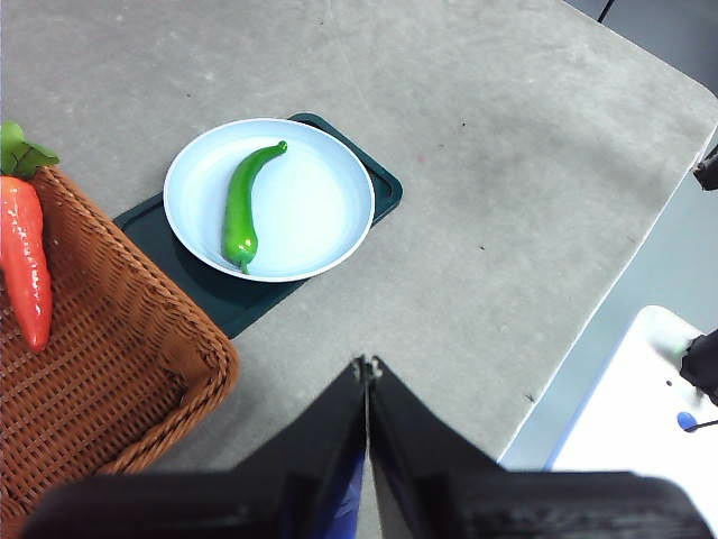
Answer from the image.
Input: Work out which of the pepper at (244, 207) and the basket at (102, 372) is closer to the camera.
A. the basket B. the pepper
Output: A.
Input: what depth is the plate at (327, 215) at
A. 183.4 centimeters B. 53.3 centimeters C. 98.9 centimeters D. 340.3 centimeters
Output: B.
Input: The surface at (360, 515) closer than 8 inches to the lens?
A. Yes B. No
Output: B.
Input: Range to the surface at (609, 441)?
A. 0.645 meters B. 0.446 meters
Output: B.
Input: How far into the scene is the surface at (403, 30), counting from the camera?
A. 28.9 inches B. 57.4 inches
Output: A.
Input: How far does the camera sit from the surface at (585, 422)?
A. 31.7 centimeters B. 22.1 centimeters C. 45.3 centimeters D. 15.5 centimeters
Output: C.
